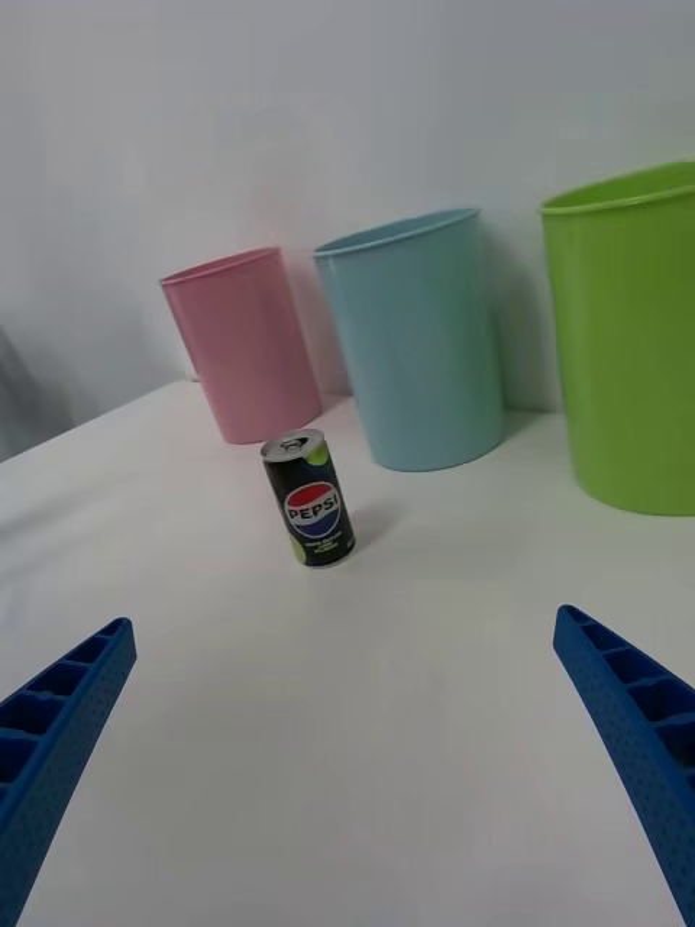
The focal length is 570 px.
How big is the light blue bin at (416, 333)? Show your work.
True size ≈ 26.5 cm
Opposite edges: (394, 224), (450, 465)
Size in pixels = √((450 − 394)² + (465 − 224)²) = 247 px
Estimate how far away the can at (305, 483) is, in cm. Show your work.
True size ≈ 11.3 cm
Opposite edges: (288, 432), (332, 564)
Size in pixels = √((332 − 288)² + (564 − 432)²) = 139 px
Depth = focal length × true size / size in pixels = 570 × 11.3 / 139 = 46.3 cm
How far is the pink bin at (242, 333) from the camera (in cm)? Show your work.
True size ≈ 14.2 cm
Opposite edges: (193, 363), (300, 332)
Size in pixels = √((300 − 193)² + (363 − 332)²) = 111 px
Depth = focal length × true size / size in pixels = 570 × 14.2 / 111 = 72.9 cm
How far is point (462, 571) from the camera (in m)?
0.418
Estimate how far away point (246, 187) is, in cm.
76.0
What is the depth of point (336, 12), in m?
0.554
